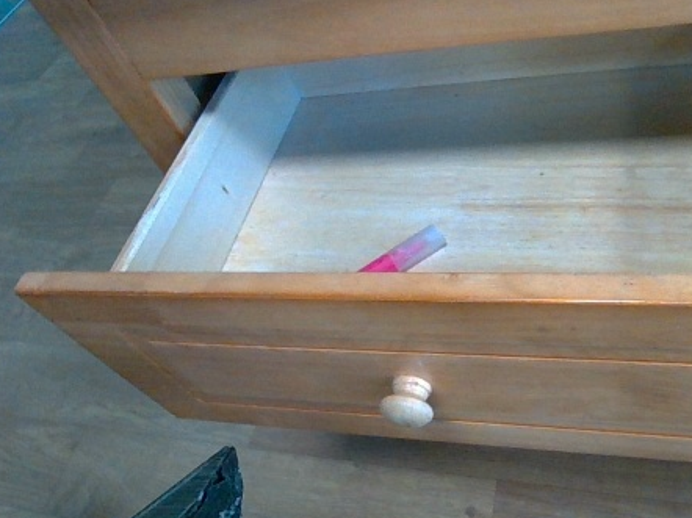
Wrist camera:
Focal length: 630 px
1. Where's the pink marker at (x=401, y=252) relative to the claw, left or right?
left
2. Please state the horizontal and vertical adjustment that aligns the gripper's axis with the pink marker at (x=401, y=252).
Left by 2.8 cm and down by 8.5 cm.
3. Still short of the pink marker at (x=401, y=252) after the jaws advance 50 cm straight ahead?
No.
